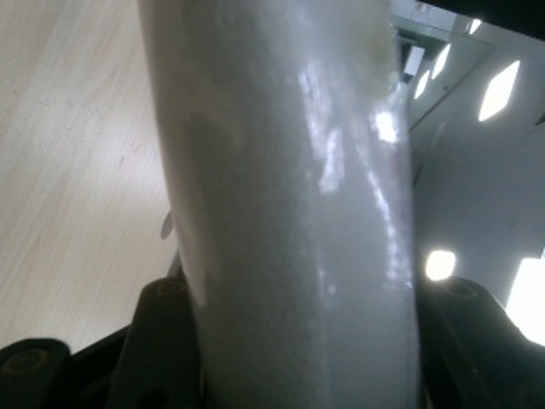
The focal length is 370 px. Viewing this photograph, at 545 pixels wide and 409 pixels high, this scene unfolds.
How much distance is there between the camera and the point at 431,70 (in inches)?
111.76

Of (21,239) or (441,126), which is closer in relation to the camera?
(21,239)

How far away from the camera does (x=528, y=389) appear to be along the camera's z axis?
55 millimetres

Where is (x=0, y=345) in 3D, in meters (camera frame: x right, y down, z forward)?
(-0.210, 0.109, 0.276)

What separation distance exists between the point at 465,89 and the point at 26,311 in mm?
3085

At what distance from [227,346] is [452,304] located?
0.143 ft

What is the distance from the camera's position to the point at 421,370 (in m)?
0.067

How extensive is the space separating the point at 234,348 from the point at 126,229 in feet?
1.316

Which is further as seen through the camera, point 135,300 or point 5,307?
point 135,300

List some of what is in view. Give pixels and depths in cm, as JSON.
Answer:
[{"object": "bag", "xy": [298, 196], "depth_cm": 5.7}]

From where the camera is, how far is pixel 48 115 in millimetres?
238

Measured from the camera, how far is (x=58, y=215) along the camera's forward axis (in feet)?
0.946

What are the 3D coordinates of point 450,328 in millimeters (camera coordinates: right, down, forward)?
(31, 22, 66)

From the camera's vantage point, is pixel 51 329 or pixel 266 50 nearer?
pixel 266 50

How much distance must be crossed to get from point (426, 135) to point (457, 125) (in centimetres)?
22.7

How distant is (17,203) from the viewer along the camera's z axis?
239mm

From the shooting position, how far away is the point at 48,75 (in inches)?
8.89

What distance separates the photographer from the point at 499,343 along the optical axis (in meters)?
0.063
